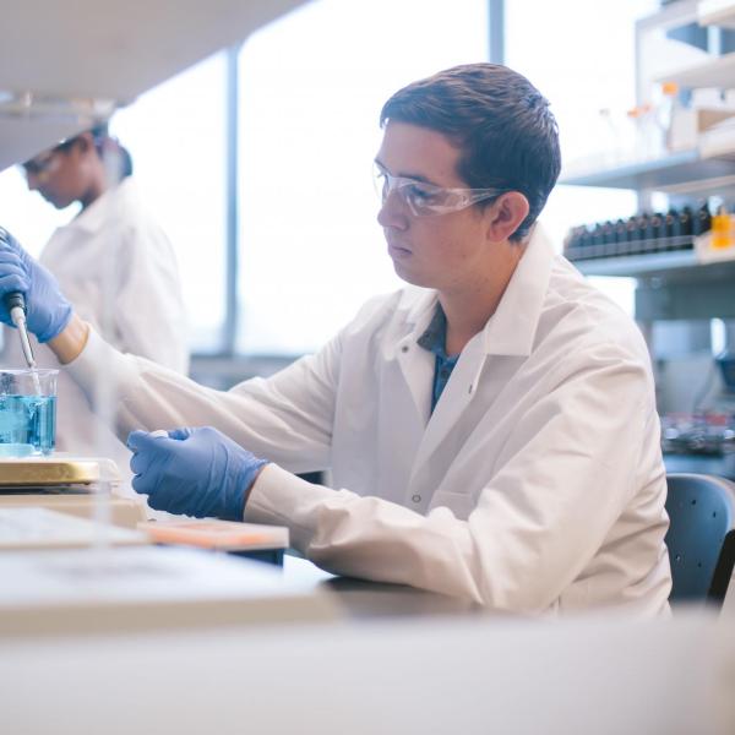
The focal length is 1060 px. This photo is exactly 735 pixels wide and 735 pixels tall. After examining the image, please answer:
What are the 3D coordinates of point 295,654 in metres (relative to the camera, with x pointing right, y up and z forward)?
(-0.03, -0.11, 0.41)

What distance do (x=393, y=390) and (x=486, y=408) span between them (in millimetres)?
249

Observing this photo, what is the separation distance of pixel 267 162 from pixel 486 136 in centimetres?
402

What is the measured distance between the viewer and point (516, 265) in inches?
73.1

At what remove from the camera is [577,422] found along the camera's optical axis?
4.62 feet

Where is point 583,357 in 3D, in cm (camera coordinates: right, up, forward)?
(31, 1, 152)

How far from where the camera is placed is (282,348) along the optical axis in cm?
574

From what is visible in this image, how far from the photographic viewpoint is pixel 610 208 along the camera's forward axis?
20.8 ft

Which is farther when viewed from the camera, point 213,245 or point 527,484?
point 213,245

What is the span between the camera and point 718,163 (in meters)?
4.29

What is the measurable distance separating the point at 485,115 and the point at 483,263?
248mm

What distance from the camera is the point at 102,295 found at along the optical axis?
2.73 metres

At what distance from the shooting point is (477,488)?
64.4 inches

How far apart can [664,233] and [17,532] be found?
3653 mm

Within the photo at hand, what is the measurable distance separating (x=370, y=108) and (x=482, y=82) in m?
4.14

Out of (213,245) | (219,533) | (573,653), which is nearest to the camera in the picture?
(573,653)

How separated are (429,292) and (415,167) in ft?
1.05

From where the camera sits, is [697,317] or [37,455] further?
[697,317]

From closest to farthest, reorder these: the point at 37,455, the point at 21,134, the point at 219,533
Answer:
the point at 219,533 < the point at 21,134 < the point at 37,455

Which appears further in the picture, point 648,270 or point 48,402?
point 648,270

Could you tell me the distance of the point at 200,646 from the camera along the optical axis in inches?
16.0

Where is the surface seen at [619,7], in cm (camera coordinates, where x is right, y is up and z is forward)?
(149, 212, 627)

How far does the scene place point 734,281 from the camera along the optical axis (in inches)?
179
